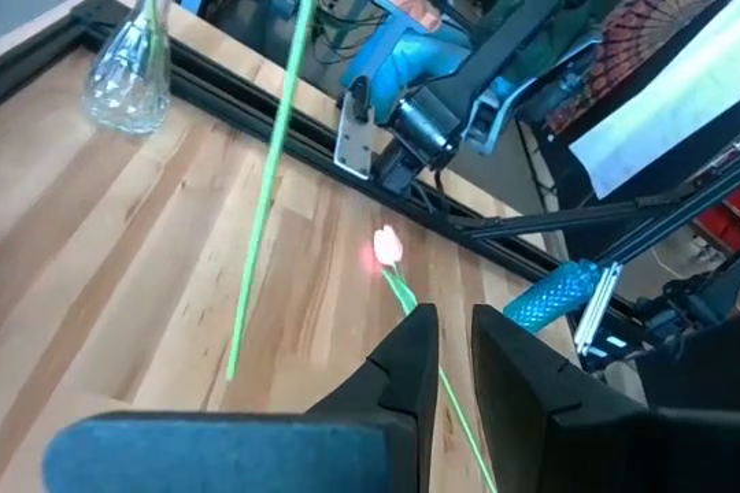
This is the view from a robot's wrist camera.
Measured along the approach axis, the fingertips are short of the pink tulip located at (385, 241) by 0.40 meters.
Relative to my fingers, the pink tulip located at (385, 241) is on my left.
